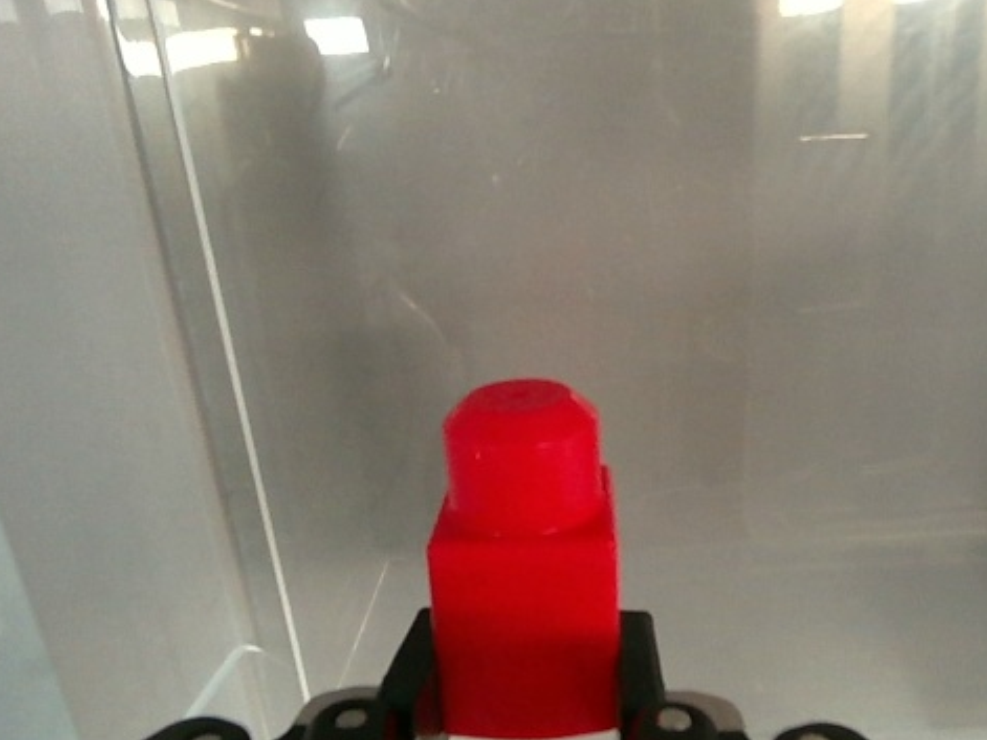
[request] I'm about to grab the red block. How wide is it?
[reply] 0.031m
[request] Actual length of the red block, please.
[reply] 0.062m
